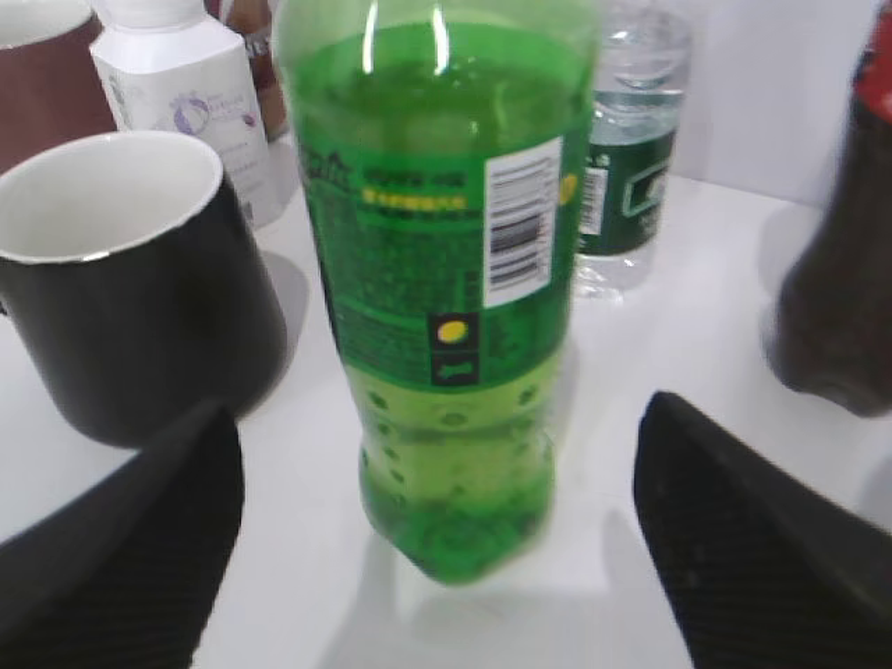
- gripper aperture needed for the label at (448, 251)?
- 5.1 centimetres.
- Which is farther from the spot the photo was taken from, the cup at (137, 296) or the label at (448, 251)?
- The cup.
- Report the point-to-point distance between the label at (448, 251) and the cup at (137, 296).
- 12.9 centimetres.
